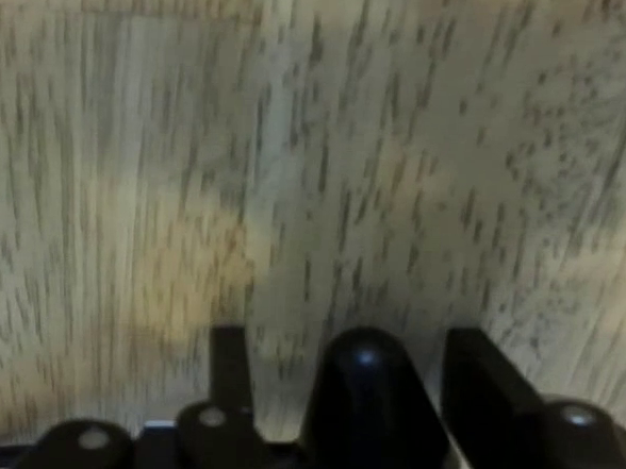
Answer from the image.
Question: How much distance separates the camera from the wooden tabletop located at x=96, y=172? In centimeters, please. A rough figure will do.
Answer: roughly 14 centimeters

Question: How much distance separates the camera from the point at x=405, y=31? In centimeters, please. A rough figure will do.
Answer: roughly 14 centimeters

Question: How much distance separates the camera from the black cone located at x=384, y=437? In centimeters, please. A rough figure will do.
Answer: roughly 16 centimeters

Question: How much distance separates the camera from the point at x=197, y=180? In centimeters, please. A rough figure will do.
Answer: roughly 15 centimeters

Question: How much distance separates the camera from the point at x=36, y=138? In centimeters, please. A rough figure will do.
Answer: roughly 14 centimeters

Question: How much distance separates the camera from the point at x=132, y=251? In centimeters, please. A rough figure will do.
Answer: roughly 15 centimeters

